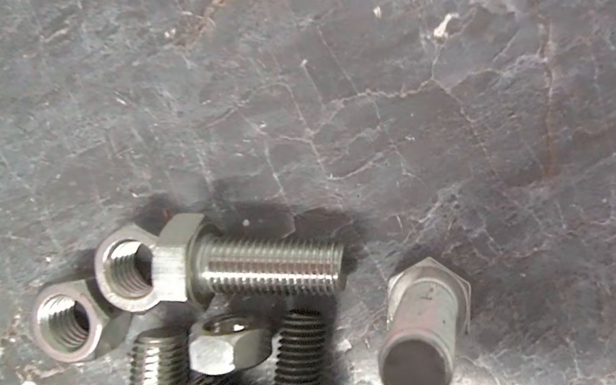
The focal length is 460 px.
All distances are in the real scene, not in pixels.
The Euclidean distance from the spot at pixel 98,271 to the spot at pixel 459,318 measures 10.7 centimeters.
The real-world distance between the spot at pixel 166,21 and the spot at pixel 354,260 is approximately 8.9 centimeters.
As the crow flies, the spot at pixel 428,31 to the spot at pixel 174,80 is 7.9 centimeters.
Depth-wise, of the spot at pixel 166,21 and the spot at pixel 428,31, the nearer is the spot at pixel 428,31.
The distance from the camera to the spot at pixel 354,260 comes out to 14.1 centimeters.
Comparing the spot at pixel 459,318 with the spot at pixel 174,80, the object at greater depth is the spot at pixel 174,80.
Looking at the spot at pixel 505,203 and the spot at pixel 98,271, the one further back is the spot at pixel 98,271.
